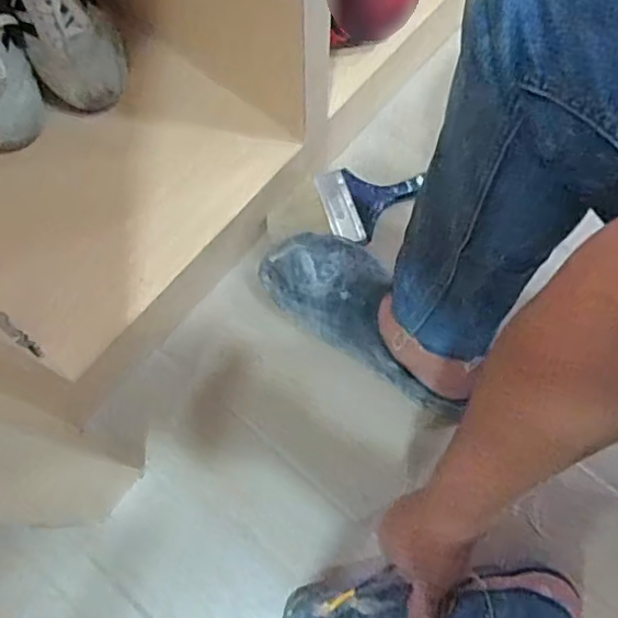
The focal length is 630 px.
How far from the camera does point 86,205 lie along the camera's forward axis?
71.1cm

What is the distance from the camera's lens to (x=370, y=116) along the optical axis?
0.818 metres

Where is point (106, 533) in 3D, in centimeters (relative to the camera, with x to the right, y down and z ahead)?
(-21.4, 23.6, 68.2)

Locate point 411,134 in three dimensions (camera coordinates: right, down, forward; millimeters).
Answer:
(135, -231, 827)

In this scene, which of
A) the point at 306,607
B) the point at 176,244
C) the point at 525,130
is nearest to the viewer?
the point at 525,130

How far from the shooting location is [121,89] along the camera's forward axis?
2.313ft

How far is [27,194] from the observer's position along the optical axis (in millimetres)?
713

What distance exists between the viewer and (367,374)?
0.740 meters

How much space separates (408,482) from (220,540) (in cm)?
20.4

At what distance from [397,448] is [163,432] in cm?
25.5

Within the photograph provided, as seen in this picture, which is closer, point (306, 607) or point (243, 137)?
point (306, 607)

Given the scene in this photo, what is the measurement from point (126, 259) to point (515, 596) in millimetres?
489

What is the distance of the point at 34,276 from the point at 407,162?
48.2 cm

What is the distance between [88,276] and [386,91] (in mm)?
443

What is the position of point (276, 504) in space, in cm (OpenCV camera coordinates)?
(-3.5, 20.5, 68.7)

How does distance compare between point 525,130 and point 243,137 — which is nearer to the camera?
point 525,130

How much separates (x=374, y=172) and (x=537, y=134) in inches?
18.04

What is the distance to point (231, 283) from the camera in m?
0.759

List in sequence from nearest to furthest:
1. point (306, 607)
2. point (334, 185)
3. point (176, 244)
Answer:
1. point (306, 607)
2. point (176, 244)
3. point (334, 185)

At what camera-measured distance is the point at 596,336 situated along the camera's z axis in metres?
0.311

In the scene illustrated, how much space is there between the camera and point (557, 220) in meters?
0.447

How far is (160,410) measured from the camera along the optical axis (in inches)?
27.86

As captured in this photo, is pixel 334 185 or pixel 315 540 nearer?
pixel 315 540
